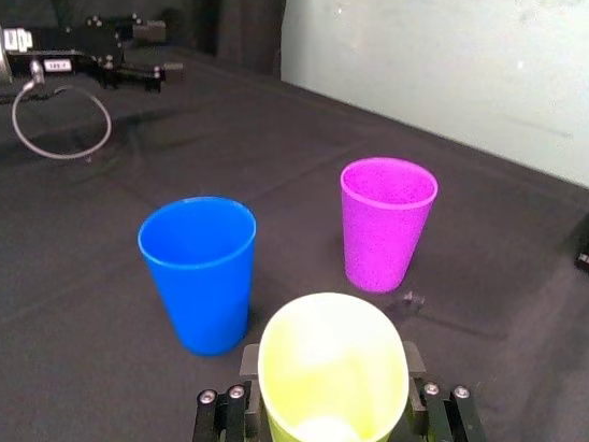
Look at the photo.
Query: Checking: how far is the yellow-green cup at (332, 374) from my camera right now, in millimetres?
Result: 182 millimetres
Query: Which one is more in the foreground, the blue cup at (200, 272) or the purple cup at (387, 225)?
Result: the blue cup
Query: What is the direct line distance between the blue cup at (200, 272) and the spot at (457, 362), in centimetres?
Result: 16.8 centimetres
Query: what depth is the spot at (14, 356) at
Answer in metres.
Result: 0.261 metres
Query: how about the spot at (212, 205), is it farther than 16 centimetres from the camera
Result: yes
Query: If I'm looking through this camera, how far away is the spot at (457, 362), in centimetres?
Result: 26.0 centimetres
